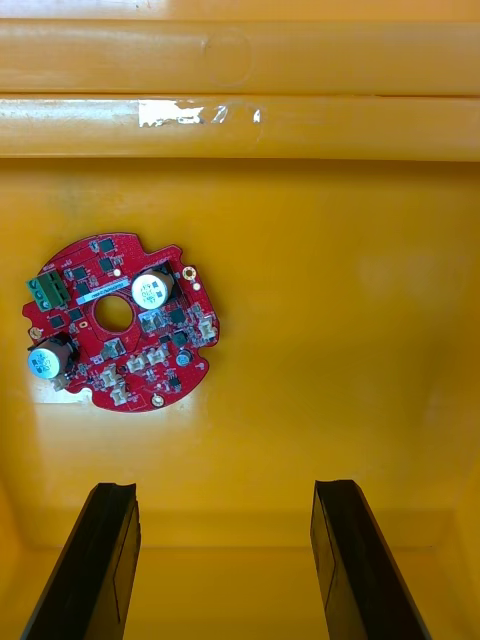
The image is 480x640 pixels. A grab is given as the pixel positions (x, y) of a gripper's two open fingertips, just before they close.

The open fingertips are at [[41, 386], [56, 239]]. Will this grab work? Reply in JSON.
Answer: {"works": true}

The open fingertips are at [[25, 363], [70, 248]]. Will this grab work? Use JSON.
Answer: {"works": true}

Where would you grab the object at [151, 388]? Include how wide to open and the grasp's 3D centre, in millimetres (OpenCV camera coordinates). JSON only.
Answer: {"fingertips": [[71, 396], [224, 356]], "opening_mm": 89, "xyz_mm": [-45, 36, 209]}

